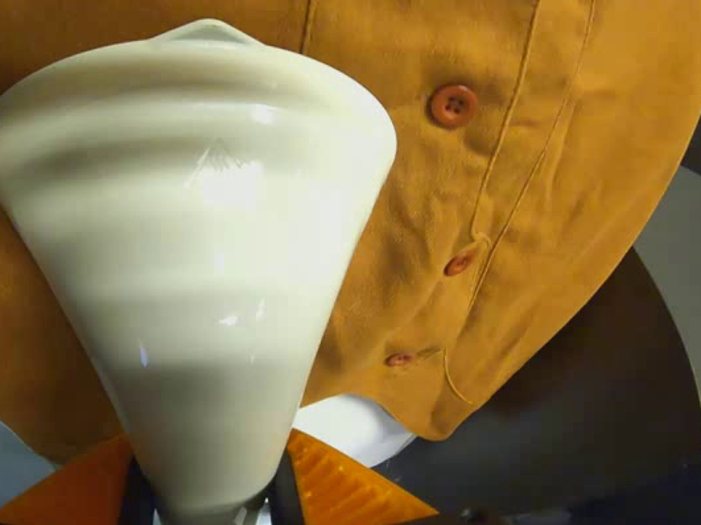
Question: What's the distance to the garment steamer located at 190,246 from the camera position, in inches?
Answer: 3.0 inches

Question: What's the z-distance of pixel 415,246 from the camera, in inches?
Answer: 5.9 inches

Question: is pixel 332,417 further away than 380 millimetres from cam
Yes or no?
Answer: No

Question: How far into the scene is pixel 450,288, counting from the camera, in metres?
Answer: 0.182 metres

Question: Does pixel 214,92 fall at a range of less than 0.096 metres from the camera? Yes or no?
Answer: Yes

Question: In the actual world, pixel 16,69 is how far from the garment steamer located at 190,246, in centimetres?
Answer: 5.8 centimetres

